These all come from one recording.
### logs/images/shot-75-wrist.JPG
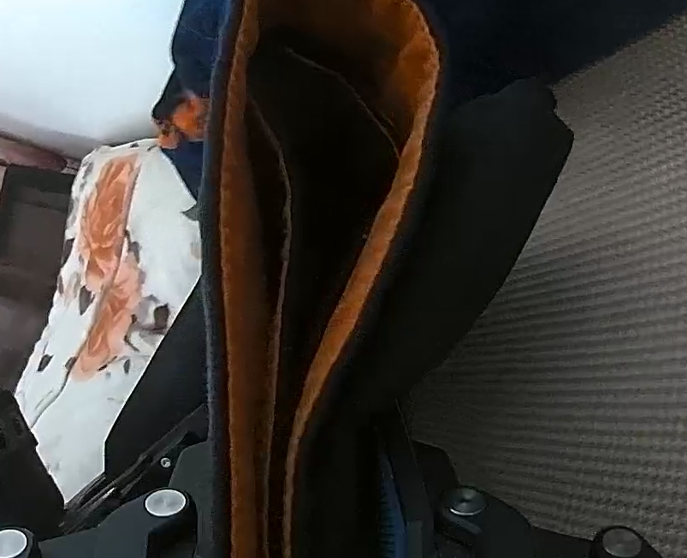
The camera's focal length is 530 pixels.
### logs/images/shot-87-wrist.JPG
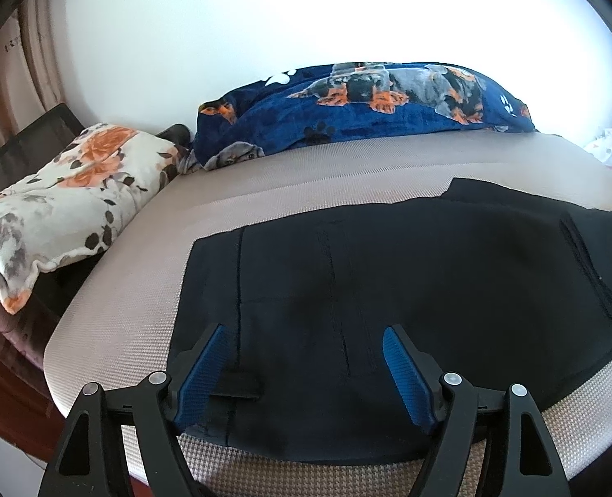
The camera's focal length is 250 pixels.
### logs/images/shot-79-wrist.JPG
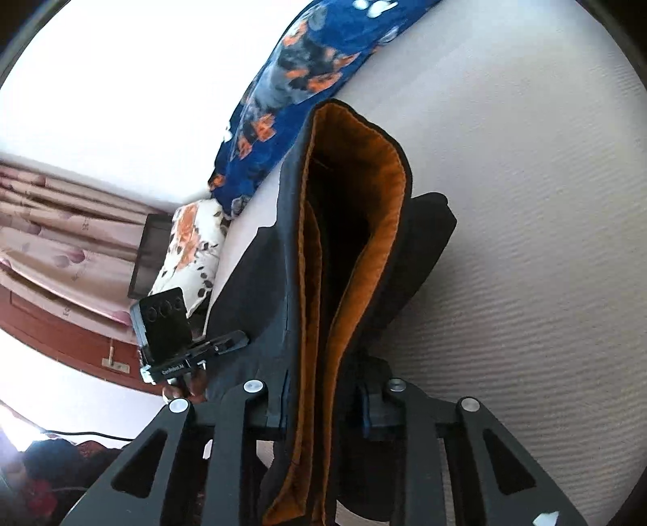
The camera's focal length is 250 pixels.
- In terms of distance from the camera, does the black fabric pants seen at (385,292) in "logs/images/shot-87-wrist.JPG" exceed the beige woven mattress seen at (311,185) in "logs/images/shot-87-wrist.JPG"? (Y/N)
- N.
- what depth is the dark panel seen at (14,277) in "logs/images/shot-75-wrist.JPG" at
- About 864 millimeters.
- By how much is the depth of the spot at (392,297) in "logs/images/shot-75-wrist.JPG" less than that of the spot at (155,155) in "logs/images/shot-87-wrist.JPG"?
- 402 millimeters.
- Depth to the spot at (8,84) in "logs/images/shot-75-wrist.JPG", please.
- About 676 millimeters.
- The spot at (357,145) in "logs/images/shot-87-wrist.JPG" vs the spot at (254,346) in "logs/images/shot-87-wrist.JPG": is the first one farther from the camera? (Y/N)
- Y.
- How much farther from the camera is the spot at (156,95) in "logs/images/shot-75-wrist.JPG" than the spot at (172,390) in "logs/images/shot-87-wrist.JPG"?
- 601 millimeters.
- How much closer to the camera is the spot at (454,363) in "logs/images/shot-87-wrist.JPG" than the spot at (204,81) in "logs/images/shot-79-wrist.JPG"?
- 340 millimeters.
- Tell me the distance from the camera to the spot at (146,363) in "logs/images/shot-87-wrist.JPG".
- About 165 millimeters.
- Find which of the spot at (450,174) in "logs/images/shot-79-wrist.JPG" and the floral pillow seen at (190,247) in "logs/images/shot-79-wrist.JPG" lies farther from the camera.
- The floral pillow seen at (190,247) in "logs/images/shot-79-wrist.JPG".
